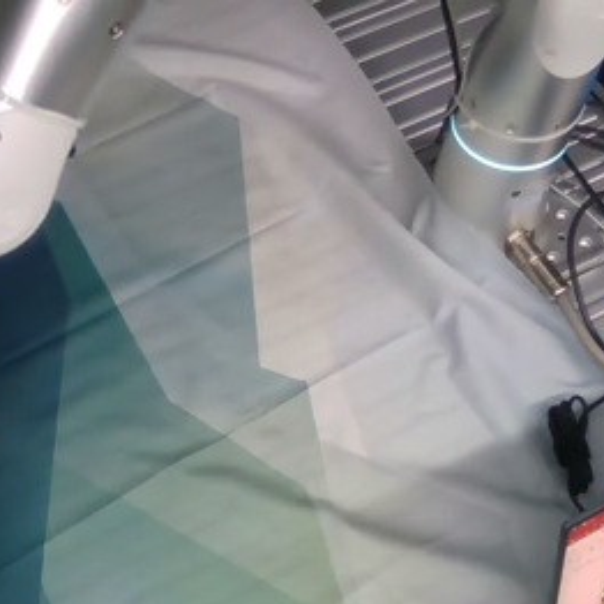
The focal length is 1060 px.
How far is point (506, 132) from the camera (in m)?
1.040
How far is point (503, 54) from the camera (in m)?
0.976
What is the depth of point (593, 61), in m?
0.978
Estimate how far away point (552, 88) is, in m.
0.985
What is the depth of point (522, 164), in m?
1.078
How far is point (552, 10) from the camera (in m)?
0.889
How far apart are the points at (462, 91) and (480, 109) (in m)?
0.032
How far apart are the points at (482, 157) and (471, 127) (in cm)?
3.5
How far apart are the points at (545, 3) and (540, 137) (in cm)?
17.6
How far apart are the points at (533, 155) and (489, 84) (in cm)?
9.8
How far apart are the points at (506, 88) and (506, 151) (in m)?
0.077
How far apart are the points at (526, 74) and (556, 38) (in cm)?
5.7
